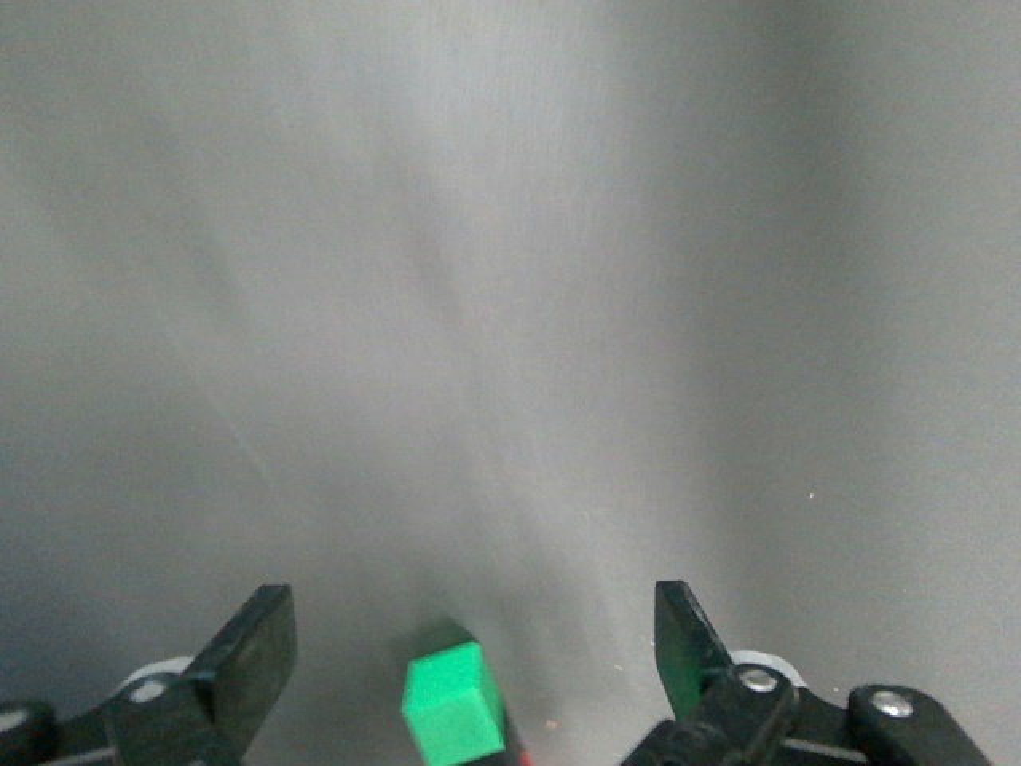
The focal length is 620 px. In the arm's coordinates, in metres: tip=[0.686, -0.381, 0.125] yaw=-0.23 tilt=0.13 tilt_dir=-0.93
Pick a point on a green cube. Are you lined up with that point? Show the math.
Green cube: pixel (452, 709)
Spot straight below the gripper: (465, 471)
Gap right in the picture ≈ -0.010 m
Gap up in the picture ≈ -0.101 m
Picture right, in the arm's axes = (cos(yaw), sin(yaw)) = (cos(-0.23), sin(-0.23)) = (0.974, -0.228)
Picture up, in the arm's axes = (-sin(yaw), cos(yaw)) = (0.228, 0.974)
Move = gap right × picture right + gap up × picture up = -0.010 × (0.974, -0.228) + (-0.101) × (0.228, 0.974) = (-0.033, -0.096) m
Goal = tip + move = (0.686, -0.381) + (-0.033, -0.096) = (0.653, -0.477) m
Length of the move = √((-0.033)² + (-0.096)²) = 0.102 m
Lined up (within 0.02 m)? 0.102 ≥ 0.02, so no
